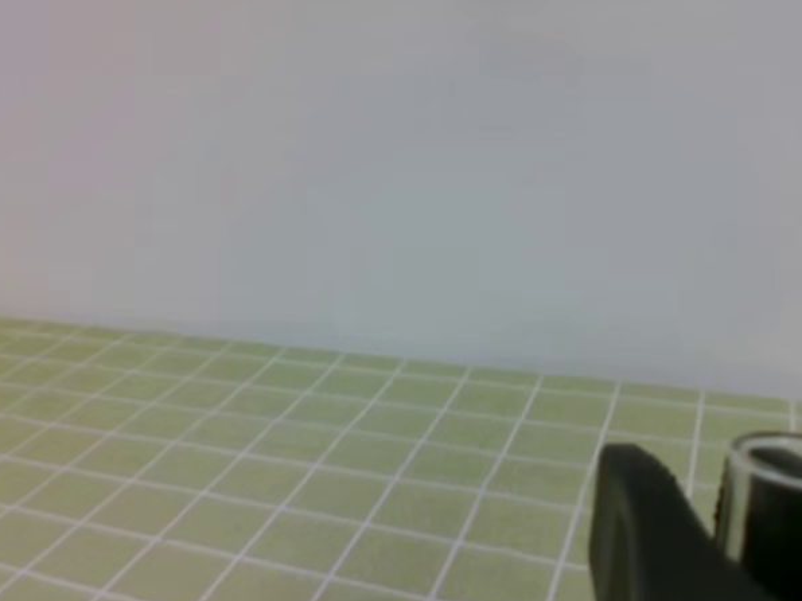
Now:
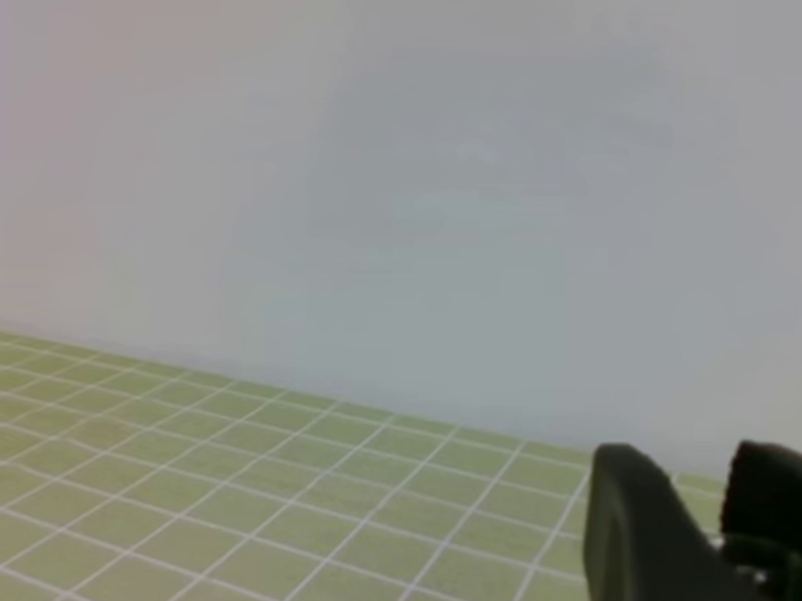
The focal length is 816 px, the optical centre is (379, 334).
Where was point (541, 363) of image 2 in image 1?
[481, 289]
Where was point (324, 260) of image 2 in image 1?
[255, 206]
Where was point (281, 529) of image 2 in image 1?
[234, 482]
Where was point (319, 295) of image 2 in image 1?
[254, 242]
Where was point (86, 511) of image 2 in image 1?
[37, 486]
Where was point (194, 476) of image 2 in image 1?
[144, 439]
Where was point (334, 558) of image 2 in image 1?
[288, 506]
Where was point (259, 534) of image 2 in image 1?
[212, 490]
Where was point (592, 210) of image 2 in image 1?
[516, 129]
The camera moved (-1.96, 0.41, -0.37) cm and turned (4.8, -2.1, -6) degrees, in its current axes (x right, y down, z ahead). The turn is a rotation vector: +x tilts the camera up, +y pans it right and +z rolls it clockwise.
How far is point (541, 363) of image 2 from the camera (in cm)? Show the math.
Match in image 1: (481, 289)
Lens distortion: small
Without the rotation = (481, 289) rotated by (-4.8, 2.1, 6) degrees = (512, 370)
Disparity in x = 512 − 541 = -29 px
Pixels from centre = 512 − 379 = 133 px
Depth = (focal length × move right − pixels from centre × move ahead) / disparity = (816 × (-1.96) − 133 × (-0.37)) / (-29) = (-1599.36 − (-49.21)) / (-29) = -1550.15 / (-29) = 53.5 cm
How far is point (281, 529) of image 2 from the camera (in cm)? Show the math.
Match in image 1: (234, 482)
Lens distortion: small
Without the rotation = (234, 482) rotated by (-4.8, 2.1, 6) degrees = (244, 538)
Disparity in x = 244 − 281 = -37 px
Pixels from centre = 244 − 379 = -135 px
Depth = (focal length × move right − pixels from centre × move ahead) / disparity = (816 × (-1.96) − (-135) × (-0.37)) / (-37) = (-1599.36 − 49.95) / (-37) = -1649.31 / (-37) = 44.6 cm
